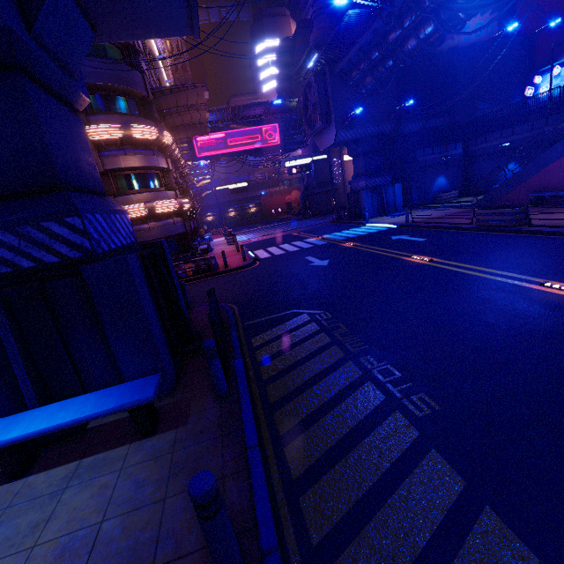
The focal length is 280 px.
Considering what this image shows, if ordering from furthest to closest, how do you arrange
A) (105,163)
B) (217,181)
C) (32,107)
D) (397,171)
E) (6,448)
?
(217,181)
(397,171)
(105,163)
(32,107)
(6,448)

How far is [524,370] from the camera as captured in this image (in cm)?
448

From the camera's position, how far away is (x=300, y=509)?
3125 mm

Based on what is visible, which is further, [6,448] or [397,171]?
[397,171]

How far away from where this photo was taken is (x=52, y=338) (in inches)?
188

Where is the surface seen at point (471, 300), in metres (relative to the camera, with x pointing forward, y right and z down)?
(7.12, 4.80, 0.48)

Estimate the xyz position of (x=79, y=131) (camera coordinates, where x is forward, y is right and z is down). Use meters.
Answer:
(6.38, -4.57, -3.40)

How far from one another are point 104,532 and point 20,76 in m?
6.69

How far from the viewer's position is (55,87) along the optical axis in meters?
5.54

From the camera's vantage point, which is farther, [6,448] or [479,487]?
[6,448]

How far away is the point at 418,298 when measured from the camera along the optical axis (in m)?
7.89

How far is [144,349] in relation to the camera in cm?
509

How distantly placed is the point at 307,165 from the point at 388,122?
8320mm

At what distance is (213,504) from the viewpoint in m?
2.25

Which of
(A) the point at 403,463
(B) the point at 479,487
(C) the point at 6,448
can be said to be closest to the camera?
(B) the point at 479,487

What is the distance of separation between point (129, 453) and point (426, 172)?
3125cm

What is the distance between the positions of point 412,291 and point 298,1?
84903 mm

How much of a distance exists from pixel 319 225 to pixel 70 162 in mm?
28142

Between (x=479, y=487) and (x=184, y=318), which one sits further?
(x=184, y=318)

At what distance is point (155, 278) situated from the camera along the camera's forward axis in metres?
6.47

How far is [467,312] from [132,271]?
7.18 metres

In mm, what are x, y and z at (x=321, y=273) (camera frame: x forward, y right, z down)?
(12289, 1709, -365)

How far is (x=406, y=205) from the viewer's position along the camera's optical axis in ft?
94.6
